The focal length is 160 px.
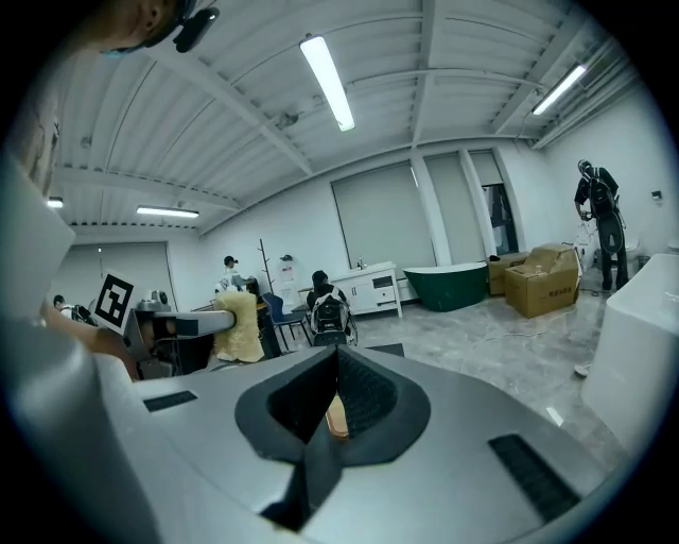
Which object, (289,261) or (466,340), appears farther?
(289,261)

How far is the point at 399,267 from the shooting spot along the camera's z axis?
9.122 feet

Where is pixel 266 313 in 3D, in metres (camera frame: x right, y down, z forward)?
(-0.225, 0.142, 0.465)

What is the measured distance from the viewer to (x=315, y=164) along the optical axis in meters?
2.642

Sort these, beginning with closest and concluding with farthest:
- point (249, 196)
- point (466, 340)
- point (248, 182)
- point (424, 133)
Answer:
point (466, 340) < point (424, 133) < point (248, 182) < point (249, 196)

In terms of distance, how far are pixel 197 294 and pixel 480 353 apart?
225.00 inches

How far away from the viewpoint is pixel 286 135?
5.933 feet

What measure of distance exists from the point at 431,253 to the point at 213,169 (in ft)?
12.840

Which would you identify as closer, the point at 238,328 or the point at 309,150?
the point at 238,328

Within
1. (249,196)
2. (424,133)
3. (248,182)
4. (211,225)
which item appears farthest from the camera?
(211,225)

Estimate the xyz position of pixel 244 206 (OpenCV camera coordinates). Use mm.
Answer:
(-2108, -1376, 3157)

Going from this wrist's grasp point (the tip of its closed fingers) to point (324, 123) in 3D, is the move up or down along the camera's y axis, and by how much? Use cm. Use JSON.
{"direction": "up", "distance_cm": 202.5}

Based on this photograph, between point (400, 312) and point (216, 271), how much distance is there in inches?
177.55

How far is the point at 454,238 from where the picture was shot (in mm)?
2465

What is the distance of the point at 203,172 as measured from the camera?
186.7cm

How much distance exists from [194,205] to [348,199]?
3.297 meters

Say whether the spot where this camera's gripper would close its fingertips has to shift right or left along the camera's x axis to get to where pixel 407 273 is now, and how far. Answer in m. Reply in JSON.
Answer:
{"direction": "right", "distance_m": 1.002}

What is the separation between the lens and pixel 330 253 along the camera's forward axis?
2.950m

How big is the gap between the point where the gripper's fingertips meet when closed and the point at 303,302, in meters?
2.782

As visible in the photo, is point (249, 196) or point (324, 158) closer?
point (324, 158)

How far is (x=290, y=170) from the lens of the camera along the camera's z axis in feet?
8.815

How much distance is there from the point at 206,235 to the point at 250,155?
10.463ft

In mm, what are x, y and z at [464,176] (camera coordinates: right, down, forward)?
(2320, -1698, 2298)

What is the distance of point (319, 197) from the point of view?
2.932 meters

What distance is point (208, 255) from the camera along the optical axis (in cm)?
382.5

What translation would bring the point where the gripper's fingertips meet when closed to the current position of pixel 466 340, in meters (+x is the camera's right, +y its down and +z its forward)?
(1.242, 0.648, 1.138)

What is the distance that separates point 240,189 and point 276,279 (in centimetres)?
200.4
